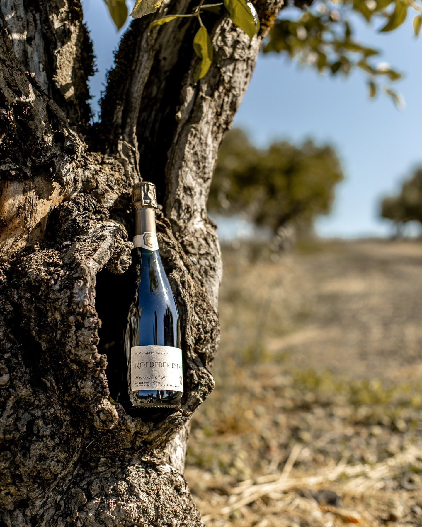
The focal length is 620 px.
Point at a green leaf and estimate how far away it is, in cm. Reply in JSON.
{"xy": [202, 52], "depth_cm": 88.8}
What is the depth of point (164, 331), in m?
0.844
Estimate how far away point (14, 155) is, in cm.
82.8
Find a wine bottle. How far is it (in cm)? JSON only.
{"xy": [152, 318], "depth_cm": 84.7}
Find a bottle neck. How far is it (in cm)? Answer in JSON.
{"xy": [145, 229], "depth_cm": 87.1}
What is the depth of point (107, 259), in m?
0.808
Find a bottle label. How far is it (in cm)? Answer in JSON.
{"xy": [156, 368], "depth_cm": 79.3}
